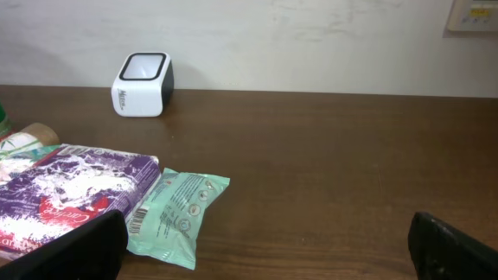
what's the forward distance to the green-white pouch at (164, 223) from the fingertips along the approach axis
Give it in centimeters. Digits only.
12.3
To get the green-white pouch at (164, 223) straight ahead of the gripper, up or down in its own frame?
down
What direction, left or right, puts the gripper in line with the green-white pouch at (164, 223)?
left
